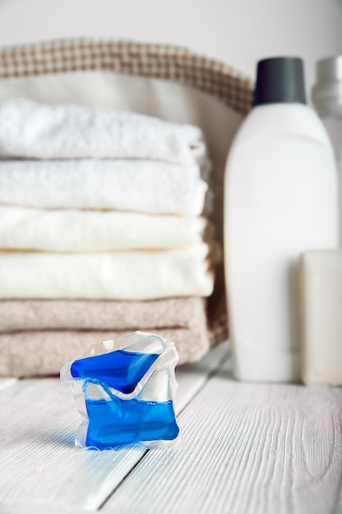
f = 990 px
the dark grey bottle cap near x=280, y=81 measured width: 3.5 centimeters
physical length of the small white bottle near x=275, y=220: 20.6 centimeters
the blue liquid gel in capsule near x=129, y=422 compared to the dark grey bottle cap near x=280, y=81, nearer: the blue liquid gel in capsule
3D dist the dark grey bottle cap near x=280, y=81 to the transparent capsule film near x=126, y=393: 25.3 centimeters
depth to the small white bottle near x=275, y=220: 62.3 centimeters
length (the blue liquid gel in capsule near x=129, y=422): 4.2 centimeters
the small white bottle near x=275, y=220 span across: 7.1 centimeters
